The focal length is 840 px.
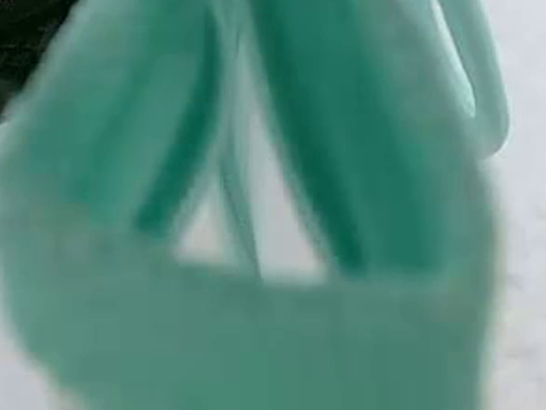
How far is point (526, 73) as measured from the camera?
1.403 ft

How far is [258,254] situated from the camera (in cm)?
36.0

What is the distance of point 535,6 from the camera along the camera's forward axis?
47.7cm

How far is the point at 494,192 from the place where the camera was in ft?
1.17

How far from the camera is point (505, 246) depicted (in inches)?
13.10

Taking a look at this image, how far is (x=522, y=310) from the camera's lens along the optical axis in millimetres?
311

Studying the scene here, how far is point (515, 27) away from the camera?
464 millimetres

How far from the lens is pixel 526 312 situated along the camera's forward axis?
1.016 feet

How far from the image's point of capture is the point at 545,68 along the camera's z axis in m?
0.43
